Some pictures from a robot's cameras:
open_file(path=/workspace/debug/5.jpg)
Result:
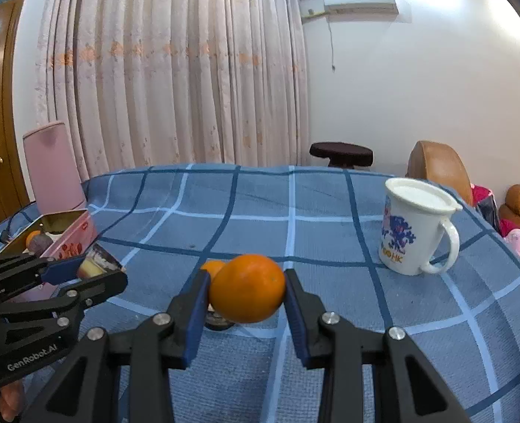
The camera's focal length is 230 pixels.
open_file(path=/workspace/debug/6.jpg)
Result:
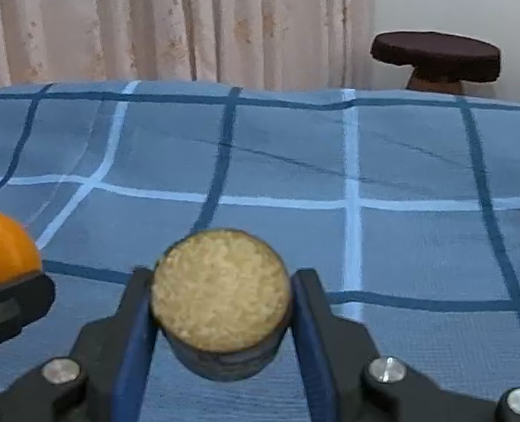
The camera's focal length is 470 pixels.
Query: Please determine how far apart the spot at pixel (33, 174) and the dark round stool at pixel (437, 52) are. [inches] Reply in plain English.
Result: approx 71.7 in
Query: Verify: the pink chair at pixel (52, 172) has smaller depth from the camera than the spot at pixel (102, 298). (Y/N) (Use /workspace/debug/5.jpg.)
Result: N
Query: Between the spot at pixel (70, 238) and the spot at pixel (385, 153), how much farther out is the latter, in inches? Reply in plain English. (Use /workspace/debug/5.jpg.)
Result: Just about 74.3 in.
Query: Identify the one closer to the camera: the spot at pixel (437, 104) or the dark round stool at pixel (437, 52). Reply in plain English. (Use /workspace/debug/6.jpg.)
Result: The spot at pixel (437, 104).
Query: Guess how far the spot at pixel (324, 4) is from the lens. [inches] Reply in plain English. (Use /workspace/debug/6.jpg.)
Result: 81.3 in, roughly.
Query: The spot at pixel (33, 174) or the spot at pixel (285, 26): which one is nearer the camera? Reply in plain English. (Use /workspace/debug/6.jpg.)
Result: The spot at pixel (33, 174) sits closer.
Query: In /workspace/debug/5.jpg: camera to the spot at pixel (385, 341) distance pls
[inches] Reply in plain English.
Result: Approximately 2.5 in.
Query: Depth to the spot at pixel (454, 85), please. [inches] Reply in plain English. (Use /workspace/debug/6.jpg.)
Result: It's about 76.0 in away.
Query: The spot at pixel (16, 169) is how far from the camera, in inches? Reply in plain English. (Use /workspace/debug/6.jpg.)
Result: Its depth is about 15.8 in.
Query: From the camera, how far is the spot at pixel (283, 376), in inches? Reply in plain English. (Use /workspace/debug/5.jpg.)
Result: I'd say 5.3 in.
